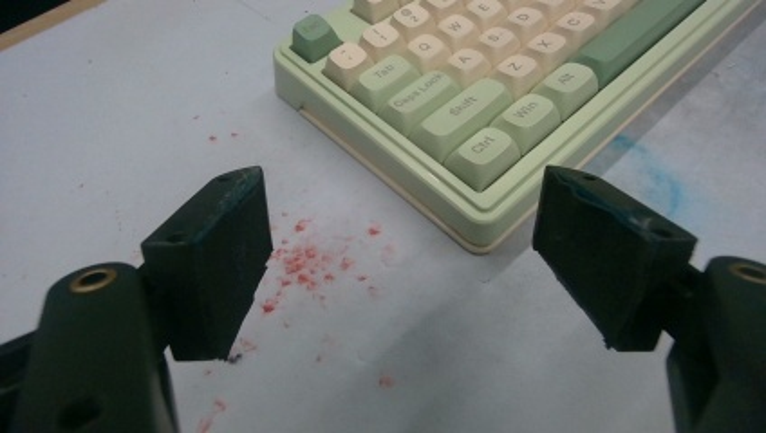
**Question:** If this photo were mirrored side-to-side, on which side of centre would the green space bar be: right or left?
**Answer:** left

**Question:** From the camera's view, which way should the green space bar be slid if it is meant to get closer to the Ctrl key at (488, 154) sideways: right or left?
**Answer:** left

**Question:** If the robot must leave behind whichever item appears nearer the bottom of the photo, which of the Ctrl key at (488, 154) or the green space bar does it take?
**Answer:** the green space bar

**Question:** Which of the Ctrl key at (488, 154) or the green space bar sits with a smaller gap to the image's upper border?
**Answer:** the green space bar

